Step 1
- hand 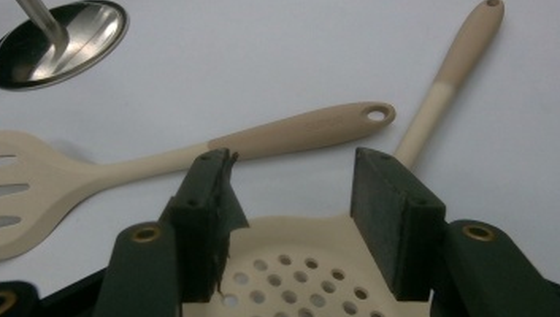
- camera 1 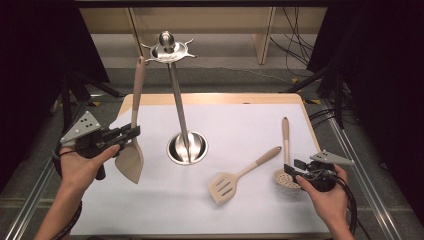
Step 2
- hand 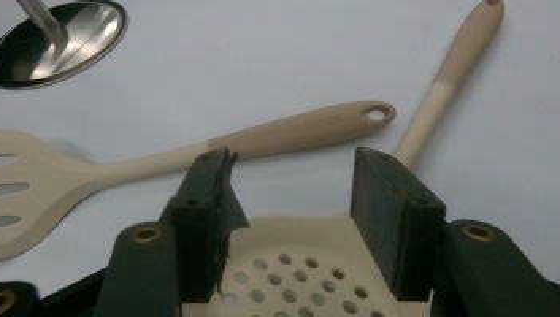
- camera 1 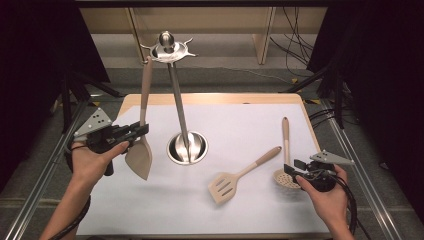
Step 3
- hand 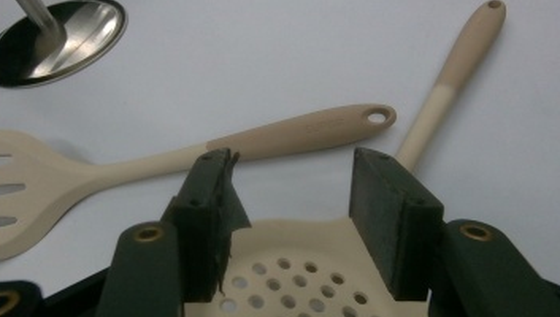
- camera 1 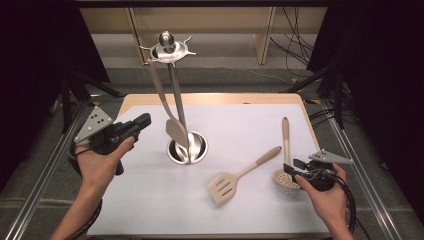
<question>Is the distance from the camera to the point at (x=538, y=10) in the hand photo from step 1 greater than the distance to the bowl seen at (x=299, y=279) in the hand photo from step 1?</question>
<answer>yes</answer>
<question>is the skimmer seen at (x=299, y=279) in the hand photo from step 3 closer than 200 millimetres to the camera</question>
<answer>yes</answer>
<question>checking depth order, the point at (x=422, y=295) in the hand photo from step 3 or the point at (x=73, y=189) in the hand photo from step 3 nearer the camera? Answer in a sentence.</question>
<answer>Checking the point at (x=422, y=295) in the hand photo from step 3 against the point at (x=73, y=189) in the hand photo from step 3, the one with less depth is the point at (x=422, y=295) in the hand photo from step 3.</answer>
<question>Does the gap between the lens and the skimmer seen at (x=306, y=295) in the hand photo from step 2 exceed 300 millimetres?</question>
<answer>no</answer>
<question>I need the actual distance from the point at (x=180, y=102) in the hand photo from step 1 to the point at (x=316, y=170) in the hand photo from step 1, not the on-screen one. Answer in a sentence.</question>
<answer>The point at (x=316, y=170) in the hand photo from step 1 lies at a distance from the point at (x=180, y=102) in the hand photo from step 1 of about 121 millimetres.</answer>
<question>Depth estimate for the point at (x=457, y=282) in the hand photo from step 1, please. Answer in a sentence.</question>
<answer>From where the picture was taken, the point at (x=457, y=282) in the hand photo from step 1 is about 63 millimetres away.</answer>
